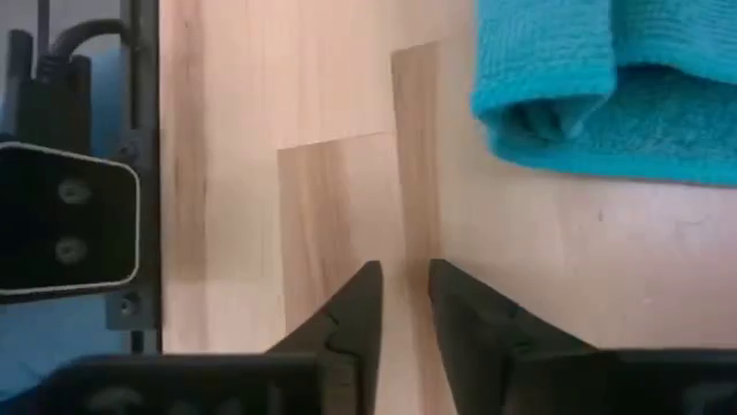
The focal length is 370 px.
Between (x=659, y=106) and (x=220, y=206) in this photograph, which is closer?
(x=659, y=106)

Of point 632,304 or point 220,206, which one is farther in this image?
point 220,206

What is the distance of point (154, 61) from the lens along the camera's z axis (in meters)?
0.156

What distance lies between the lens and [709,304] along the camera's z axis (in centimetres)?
8.9

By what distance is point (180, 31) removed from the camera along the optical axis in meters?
0.155

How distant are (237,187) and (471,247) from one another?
3.61 inches

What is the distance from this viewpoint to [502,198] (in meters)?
0.108

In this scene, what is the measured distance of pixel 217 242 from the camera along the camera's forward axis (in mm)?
147

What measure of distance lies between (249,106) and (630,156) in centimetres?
12.6

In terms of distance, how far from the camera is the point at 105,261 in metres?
0.127

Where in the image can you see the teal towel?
(600, 93)

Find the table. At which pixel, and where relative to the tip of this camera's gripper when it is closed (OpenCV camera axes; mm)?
[299, 196], offset (-36, -23, 27)

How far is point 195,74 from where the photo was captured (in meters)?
0.151

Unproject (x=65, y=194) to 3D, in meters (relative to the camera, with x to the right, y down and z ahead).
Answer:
(-0.097, -0.005, 0.118)

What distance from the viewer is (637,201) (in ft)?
0.316

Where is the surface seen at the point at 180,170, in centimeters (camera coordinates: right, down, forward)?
(-8.0, -1.6, 15.6)

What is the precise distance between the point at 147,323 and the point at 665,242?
176mm

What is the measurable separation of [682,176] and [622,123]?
0.062 feet
